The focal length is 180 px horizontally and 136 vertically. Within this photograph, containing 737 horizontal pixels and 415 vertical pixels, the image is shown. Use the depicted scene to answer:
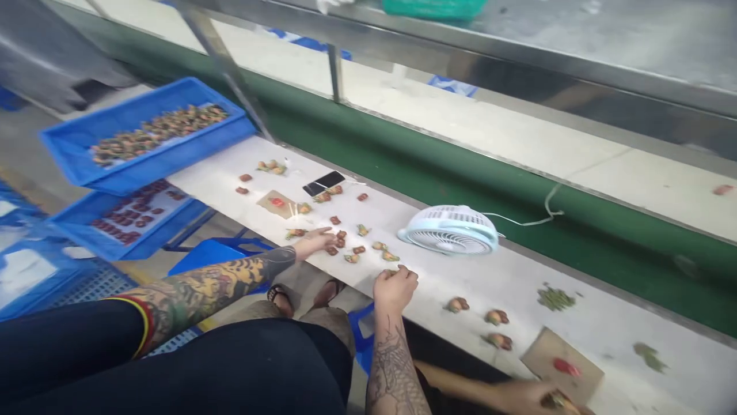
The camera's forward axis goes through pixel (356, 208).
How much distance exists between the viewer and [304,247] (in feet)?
1.444

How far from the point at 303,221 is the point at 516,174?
2.902 ft

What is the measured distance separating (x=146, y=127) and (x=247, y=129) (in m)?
0.464

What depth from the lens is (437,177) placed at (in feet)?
2.295

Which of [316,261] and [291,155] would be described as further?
[291,155]

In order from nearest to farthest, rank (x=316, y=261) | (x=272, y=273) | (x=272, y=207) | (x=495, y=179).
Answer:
(x=272, y=273), (x=316, y=261), (x=272, y=207), (x=495, y=179)

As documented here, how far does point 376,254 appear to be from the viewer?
582 mm

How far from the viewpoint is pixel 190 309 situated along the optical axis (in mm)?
248

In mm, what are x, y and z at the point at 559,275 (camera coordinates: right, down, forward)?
(646, 282, 573)

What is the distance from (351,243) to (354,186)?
0.900ft

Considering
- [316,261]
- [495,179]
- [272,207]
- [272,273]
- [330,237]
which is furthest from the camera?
[495,179]

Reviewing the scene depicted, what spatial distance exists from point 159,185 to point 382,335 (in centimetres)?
140.5

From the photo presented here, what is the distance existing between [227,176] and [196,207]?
0.304 m

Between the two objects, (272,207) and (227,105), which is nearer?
(272,207)

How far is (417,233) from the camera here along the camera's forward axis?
49.5 centimetres

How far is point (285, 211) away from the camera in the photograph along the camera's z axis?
25.36 inches

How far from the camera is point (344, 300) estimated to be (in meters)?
1.129

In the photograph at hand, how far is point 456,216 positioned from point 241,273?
46.5 cm

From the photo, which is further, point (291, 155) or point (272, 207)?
point (291, 155)

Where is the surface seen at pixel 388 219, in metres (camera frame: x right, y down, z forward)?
(0.108, 0.047, 0.616)

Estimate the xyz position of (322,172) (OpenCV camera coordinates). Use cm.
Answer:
(-13.7, -19.1, 70.6)

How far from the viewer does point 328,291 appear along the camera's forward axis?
1.138 meters

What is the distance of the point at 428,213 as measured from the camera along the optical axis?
1.522 ft
